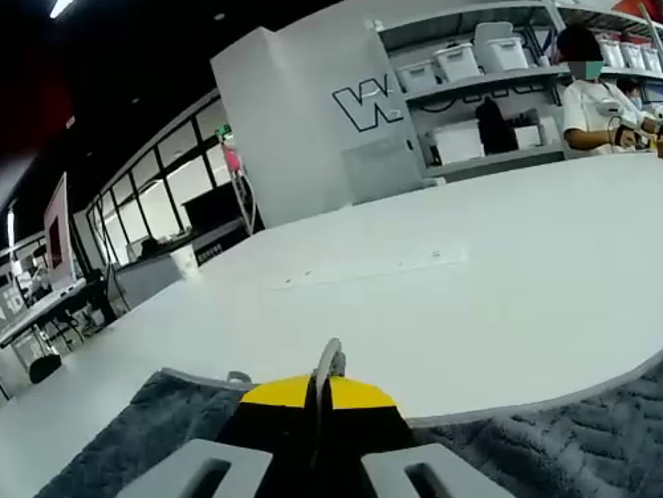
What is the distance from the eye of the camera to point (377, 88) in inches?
86.88

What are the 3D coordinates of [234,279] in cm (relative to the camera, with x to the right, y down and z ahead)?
(-20.5, 6.5, 56.5)

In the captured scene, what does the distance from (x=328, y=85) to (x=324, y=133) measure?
47.8 cm

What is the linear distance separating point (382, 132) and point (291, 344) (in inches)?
94.69

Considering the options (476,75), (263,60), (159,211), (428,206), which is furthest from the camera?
(159,211)

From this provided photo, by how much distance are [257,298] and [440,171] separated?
1.800 meters

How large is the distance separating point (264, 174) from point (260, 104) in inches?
29.07

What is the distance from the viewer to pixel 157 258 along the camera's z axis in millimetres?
2045

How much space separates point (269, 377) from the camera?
0.219 meters

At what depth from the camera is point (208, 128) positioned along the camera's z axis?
336.9 cm

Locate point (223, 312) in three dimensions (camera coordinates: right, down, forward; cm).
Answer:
(-16.5, 9.8, 40.0)

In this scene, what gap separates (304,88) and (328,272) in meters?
2.505

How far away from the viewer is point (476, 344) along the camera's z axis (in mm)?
177

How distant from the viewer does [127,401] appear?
21.3 centimetres

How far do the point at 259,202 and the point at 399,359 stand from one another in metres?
2.792

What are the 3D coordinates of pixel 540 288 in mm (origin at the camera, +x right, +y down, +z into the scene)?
(189, 35, 199)

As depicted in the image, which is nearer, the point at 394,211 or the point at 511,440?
the point at 511,440

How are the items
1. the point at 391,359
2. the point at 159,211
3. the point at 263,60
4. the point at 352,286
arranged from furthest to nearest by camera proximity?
the point at 159,211 → the point at 263,60 → the point at 352,286 → the point at 391,359

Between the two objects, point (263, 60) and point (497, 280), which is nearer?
point (497, 280)

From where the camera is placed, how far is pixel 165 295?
0.634 m

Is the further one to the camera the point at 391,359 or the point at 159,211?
the point at 159,211

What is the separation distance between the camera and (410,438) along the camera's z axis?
6.4 centimetres

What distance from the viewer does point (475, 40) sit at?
145.1cm
